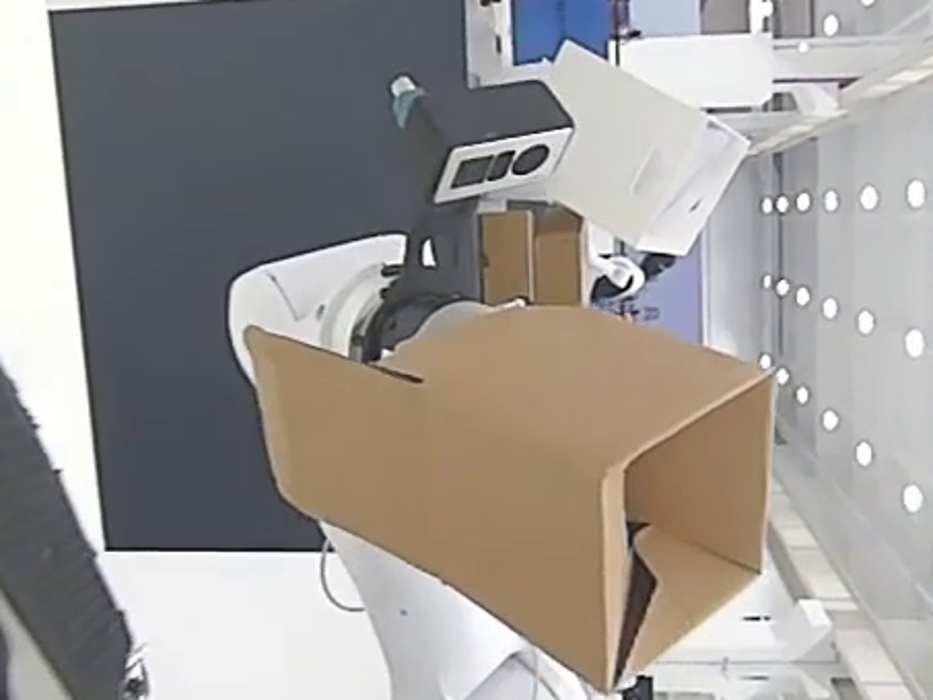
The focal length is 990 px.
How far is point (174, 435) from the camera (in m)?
1.353
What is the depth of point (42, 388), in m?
0.688
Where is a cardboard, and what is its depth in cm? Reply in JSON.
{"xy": [559, 466], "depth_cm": 26.9}
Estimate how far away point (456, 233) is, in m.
0.436
